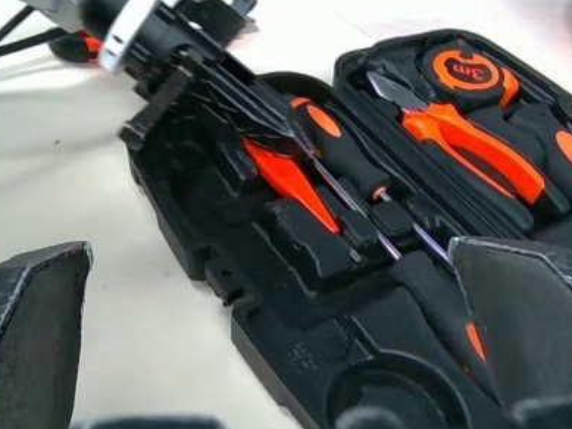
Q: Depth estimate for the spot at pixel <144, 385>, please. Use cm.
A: 25 cm.
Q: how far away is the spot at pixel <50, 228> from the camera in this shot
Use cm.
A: 30 cm.
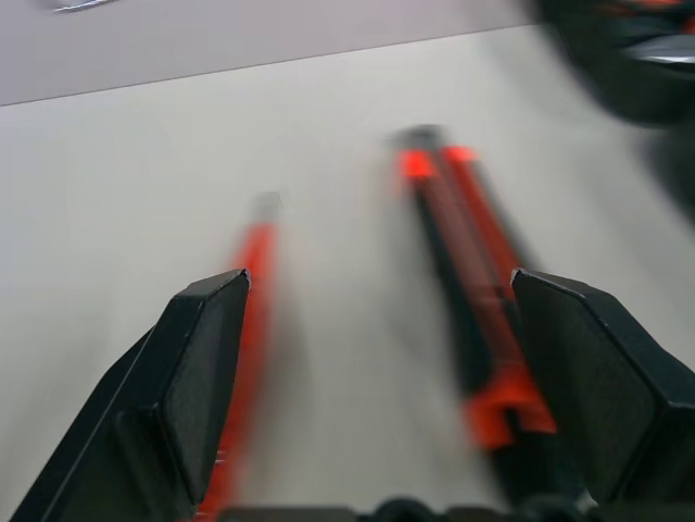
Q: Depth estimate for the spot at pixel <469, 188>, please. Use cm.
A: 17 cm.
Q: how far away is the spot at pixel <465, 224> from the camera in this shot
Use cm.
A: 15 cm.
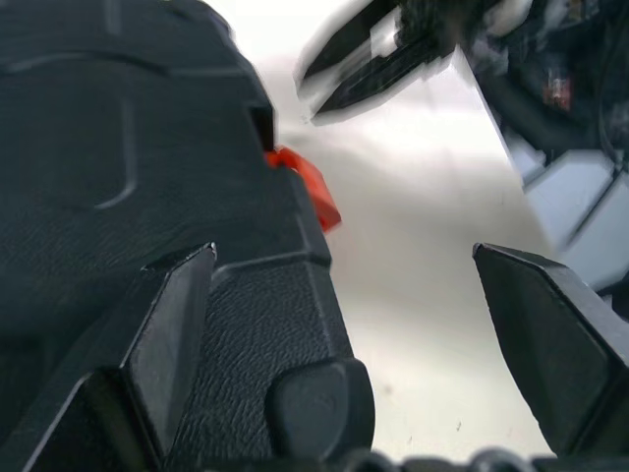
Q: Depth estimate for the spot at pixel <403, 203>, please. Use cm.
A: 22 cm.
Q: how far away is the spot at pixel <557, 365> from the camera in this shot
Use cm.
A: 7 cm.
